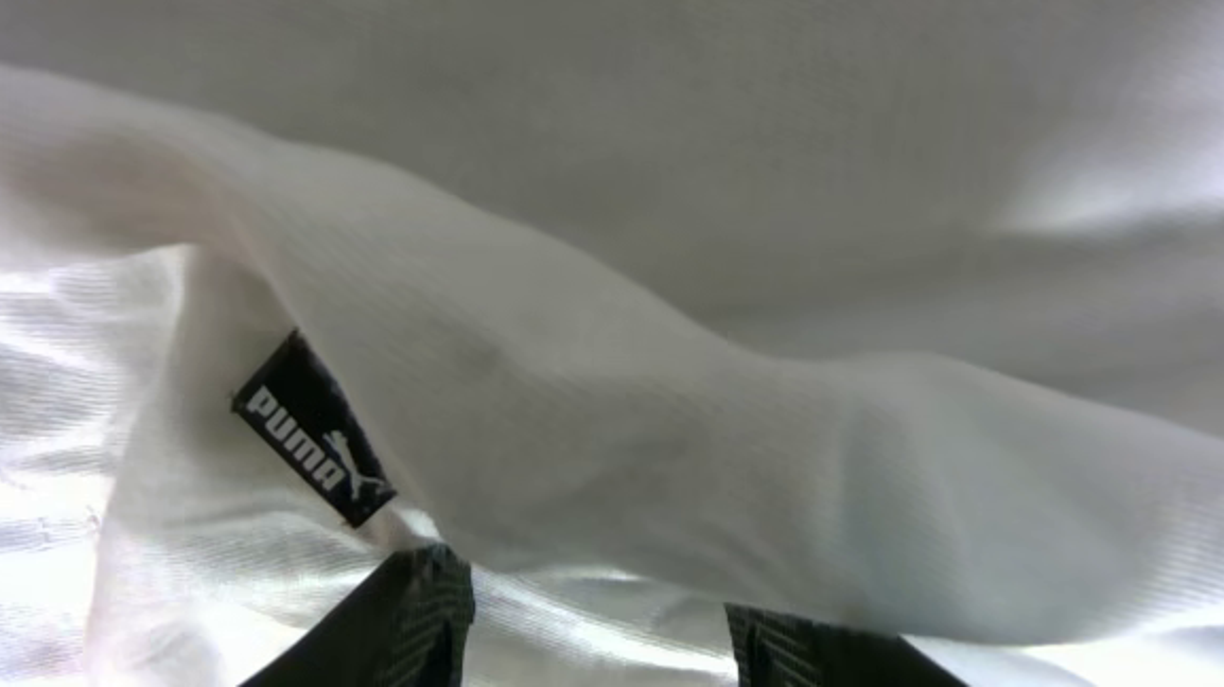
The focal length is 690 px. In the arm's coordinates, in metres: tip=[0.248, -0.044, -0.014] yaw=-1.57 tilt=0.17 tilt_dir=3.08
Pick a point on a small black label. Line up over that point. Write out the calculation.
Small black label: pixel (287, 401)
Spot straight below the gripper: (590, 550)
Offset right in the picture ~ -0.034 m
Offset up in the picture ~ 0.028 m
Picture right, in the arm's axes = (cos(yaw), sin(yaw)) = (cos(-1.57), sin(-1.57)) = (0.001, -1.000)
Picture up, in the arm's axes = (-sin(yaw), cos(yaw)) = (1.000, 0.001)
Move = offset right * picture right + offset up * picture up = -0.034 * (0.001, -1.000) + 0.028 * (1.000, 0.001) = (0.028, 0.034) m
Goal = tip + move = (0.248, -0.044) + (0.028, 0.034) = (0.276, -0.010) m
Distance to move = sqrt(0.028**2 + 0.034**2) = 0.044 m
Lined up already (within 0.02 m)? 0.044 >= 0.02, so no
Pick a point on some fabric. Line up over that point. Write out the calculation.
Fabric: pixel (788, 149)
Spot straight below the gripper: (590, 550)
Offset right in the picture ~ 0.019 m
Offset up in the picture ~ 0.056 m
Picture right, in the arm's axes = (cos(yaw), sin(yaw)) = (cos(-1.57), sin(-1.57)) = (0.001, -1.000)
Picture up, in the arm's axes = (-sin(yaw), cos(yaw)) = (1.000, 0.001)
Move = offset right * picture right + offset up * picture up = 0.019 * (0.001, -1.000) + 0.056 * (1.000, 0.001) = (0.056, -0.019) m
Goal = tip + move = (0.248, -0.044) + (0.056, -0.019) = (0.304, -0.063) m
Distance to move = sqrt(0.056**2 + (-0.019)**2) = 0.059 m
Lined up already (within 0.02 m)? 0.059 >= 0.02, so no
